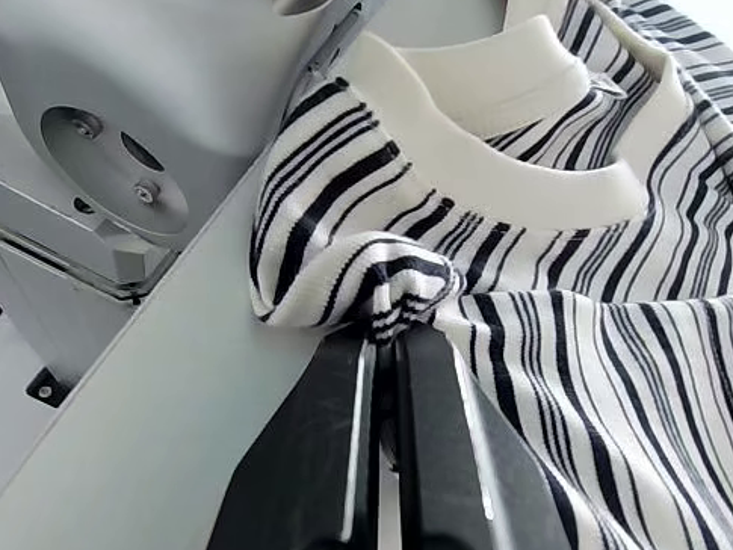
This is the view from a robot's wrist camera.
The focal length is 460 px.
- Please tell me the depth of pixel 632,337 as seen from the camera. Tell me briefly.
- 12.1 centimetres.
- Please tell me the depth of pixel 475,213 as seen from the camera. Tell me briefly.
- 11.7 centimetres.
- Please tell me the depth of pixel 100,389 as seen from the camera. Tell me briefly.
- 8.4 centimetres.
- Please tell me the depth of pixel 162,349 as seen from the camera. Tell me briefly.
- 8.7 centimetres.
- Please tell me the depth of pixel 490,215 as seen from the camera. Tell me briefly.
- 11.8 centimetres.
